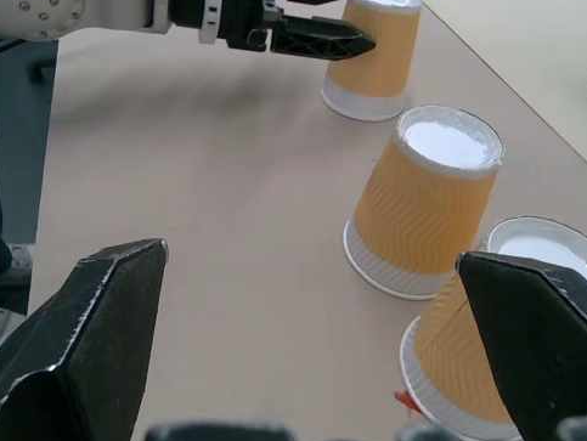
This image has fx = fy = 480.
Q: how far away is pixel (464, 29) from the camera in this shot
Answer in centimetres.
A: 56.7
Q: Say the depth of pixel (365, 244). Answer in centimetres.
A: 27.2
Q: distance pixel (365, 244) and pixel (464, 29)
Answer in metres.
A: 0.410
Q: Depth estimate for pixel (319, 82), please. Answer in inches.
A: 17.2
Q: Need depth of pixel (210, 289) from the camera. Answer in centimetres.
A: 26.5
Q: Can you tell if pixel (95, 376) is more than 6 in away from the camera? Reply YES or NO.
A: NO
